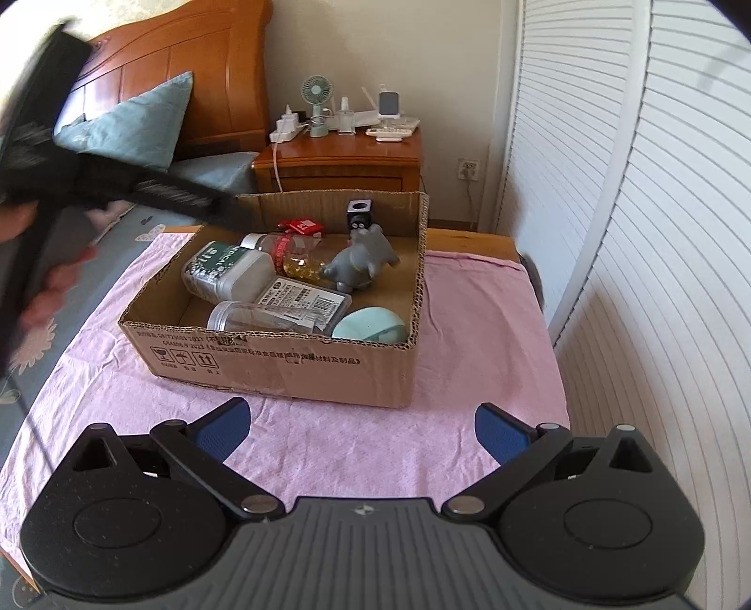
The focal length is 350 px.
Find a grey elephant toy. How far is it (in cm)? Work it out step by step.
Location: (358, 263)
Edges: (330, 280), (386, 238)
Span in pixels = sqrt((386 - 330)^2 + (280 - 238)^2) = 70 px
Actual span ≈ 6.6 cm
Distance = focal length * actual span / span in pixels = 350 * 6.6 / 70 = 33.0 cm
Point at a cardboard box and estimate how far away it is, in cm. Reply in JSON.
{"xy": [275, 369], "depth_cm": 24.9}
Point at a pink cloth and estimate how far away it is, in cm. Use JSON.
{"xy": [483, 346], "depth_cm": 31.1}
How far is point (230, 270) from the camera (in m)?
0.31
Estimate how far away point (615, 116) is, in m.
0.39
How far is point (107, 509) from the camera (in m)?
0.04
